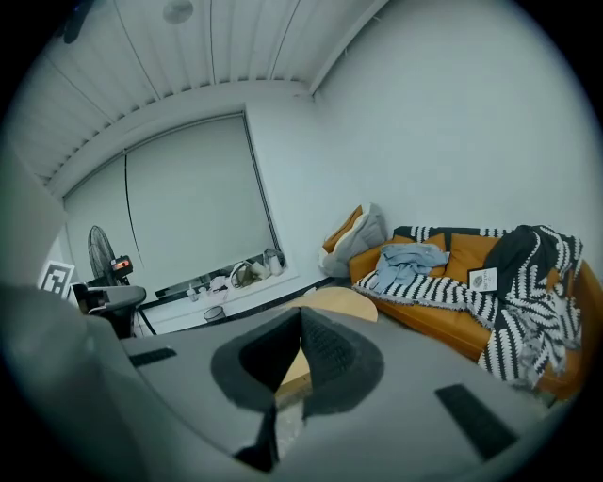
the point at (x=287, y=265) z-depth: 5.4 feet
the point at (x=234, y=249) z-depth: 5.4 feet
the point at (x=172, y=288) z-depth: 4.5 feet
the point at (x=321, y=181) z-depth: 5.5 feet
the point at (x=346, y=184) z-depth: 5.8 feet
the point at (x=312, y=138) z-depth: 5.3 feet
